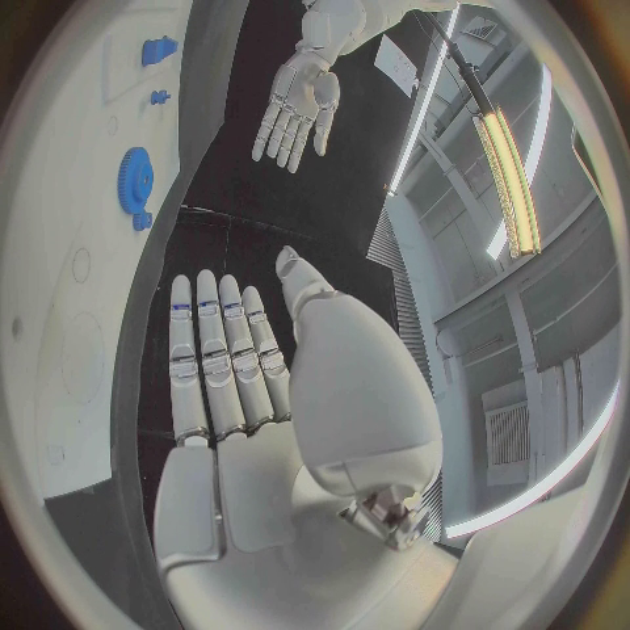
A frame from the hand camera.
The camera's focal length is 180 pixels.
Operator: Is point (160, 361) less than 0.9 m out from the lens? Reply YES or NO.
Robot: YES
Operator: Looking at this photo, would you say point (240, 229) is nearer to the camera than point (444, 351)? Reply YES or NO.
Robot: YES
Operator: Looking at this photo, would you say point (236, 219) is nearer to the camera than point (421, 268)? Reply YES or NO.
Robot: YES
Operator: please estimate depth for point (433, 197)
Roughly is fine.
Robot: ~2.2 m
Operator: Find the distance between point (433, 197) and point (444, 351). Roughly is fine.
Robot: ~2.0 m
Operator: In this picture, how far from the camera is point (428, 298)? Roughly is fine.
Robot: ~1.8 m
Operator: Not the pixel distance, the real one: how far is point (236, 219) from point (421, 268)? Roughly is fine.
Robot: ~2.2 m
